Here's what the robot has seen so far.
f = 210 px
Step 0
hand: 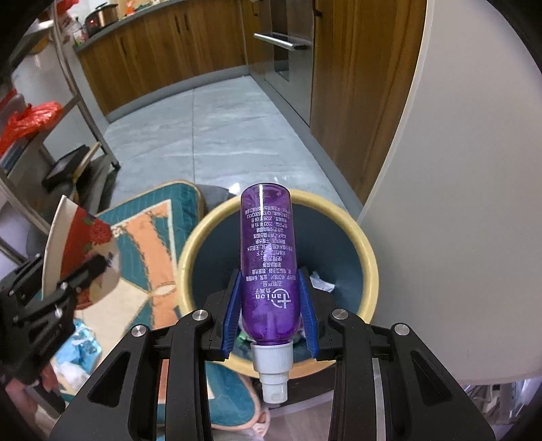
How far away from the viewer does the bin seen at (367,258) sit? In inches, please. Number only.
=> 9.8
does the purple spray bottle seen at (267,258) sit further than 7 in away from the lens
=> No
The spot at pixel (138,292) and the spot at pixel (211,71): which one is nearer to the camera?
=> spot at pixel (138,292)
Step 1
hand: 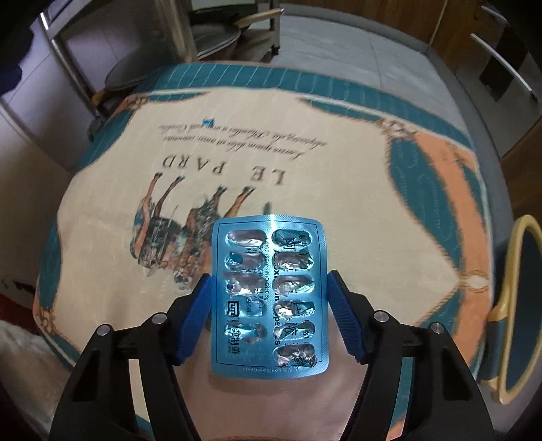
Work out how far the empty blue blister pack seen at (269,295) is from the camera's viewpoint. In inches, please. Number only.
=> 4.1
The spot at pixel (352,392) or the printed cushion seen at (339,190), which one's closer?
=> spot at pixel (352,392)
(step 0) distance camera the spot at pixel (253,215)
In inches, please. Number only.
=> 4.6
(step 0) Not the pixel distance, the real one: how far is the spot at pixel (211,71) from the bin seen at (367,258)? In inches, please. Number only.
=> 63.1
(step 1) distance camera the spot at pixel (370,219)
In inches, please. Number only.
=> 5.8
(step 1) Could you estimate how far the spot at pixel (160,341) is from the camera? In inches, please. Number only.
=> 2.4
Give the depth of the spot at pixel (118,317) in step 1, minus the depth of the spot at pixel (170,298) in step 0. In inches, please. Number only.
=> -5.5
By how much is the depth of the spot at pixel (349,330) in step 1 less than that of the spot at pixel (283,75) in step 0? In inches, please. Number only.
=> 24.5
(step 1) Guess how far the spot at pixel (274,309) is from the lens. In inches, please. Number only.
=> 4.0
